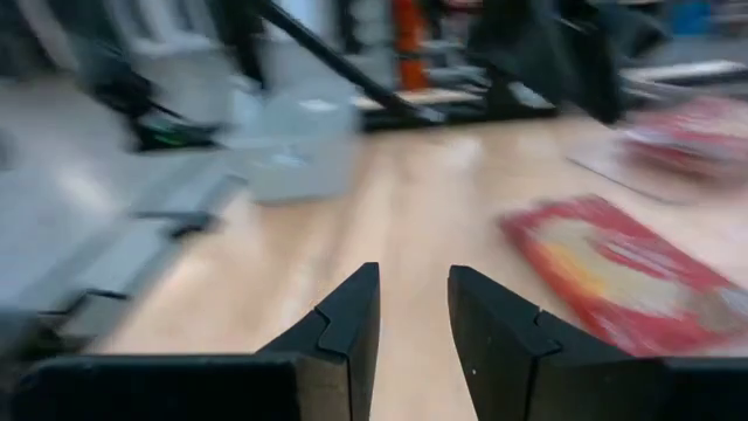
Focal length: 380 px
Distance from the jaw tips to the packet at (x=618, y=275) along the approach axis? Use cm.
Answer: 13.4 centimetres.
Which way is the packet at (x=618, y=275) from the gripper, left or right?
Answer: Right.
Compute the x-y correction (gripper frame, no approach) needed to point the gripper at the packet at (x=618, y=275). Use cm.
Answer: 15.9 centimetres right and 7.7 centimetres down.
